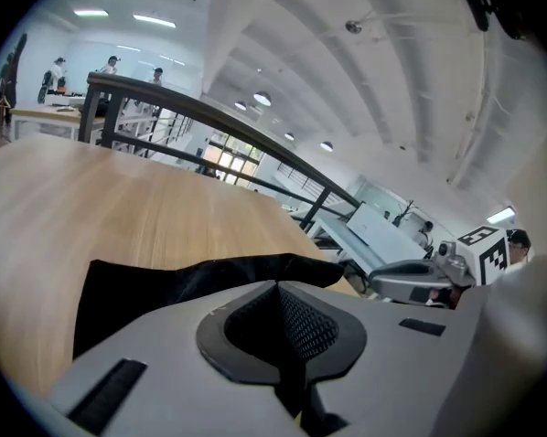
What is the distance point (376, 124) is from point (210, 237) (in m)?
5.79

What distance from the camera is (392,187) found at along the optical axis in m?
4.00

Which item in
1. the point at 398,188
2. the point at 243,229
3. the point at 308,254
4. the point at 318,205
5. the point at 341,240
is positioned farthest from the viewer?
the point at 398,188

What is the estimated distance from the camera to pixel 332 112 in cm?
428.1

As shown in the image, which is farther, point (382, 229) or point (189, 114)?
point (382, 229)

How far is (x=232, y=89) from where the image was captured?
14.853ft

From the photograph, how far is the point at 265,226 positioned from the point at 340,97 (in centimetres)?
530.4

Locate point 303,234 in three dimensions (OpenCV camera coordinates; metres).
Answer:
(0.117, 0.064, 0.537)

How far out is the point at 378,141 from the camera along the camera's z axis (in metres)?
4.20

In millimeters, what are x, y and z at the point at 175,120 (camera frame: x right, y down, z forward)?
(-2033, -2005, 2109)

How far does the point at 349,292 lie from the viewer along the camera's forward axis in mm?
353

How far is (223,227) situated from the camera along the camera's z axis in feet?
1.05

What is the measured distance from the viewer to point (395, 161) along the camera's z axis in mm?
3836

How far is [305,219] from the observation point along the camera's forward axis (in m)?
1.24

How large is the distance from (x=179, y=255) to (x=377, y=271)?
0.987 ft

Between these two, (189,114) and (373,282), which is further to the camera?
(189,114)

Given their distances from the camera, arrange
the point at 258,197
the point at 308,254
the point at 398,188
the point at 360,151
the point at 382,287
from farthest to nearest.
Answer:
the point at 360,151
the point at 398,188
the point at 258,197
the point at 308,254
the point at 382,287

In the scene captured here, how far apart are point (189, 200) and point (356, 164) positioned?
20.487 feet

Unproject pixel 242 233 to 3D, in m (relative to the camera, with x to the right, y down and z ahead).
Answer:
(-0.076, 0.038, 0.340)

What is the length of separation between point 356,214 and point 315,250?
87.6 centimetres

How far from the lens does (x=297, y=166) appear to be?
822mm

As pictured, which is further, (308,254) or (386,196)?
(386,196)

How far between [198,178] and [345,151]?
21.164 feet
